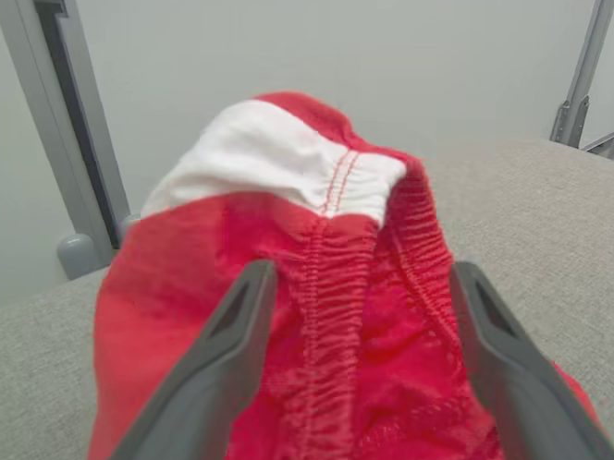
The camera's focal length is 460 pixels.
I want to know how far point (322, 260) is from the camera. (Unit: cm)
About 12 cm.
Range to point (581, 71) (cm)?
It's roughly 96 cm from the lens.
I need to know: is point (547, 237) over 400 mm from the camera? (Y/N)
N
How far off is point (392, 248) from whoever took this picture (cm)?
About 15 cm from the camera.
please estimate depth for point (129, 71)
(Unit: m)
Around 0.51 m.
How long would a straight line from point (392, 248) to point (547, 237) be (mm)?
Around 203 mm, point to point.
